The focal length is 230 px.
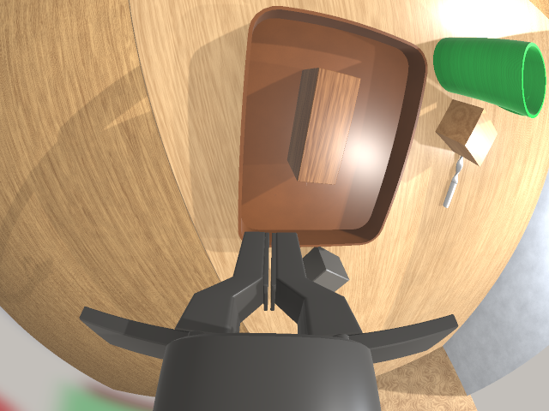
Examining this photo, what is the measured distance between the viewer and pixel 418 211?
0.275 metres

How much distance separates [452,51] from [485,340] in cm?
106.9

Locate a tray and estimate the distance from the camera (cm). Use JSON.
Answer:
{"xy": [369, 137], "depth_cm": 20.9}

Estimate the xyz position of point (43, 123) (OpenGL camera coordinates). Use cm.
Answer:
(-106.1, 37.6, -61.2)

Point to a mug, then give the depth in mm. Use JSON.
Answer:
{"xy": [483, 80], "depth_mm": 118}

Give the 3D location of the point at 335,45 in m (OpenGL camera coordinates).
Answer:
(0.053, 0.139, -0.160)

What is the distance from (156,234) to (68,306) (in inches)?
58.94

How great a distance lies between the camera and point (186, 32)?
0.143m

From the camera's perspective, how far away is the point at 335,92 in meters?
0.139

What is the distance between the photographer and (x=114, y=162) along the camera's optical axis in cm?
78.4

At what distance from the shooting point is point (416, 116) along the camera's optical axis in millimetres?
175

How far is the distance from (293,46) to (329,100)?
67 mm

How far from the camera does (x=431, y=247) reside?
322 mm

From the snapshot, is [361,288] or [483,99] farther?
[361,288]

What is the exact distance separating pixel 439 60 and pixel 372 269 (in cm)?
30.1

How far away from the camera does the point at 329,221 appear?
258mm

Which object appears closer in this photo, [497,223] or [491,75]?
[491,75]

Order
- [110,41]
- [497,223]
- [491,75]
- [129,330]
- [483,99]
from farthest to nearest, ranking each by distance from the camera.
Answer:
[110,41]
[497,223]
[483,99]
[491,75]
[129,330]

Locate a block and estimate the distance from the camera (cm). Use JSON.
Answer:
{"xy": [322, 124], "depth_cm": 15.1}

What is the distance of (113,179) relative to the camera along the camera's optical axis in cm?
82.1
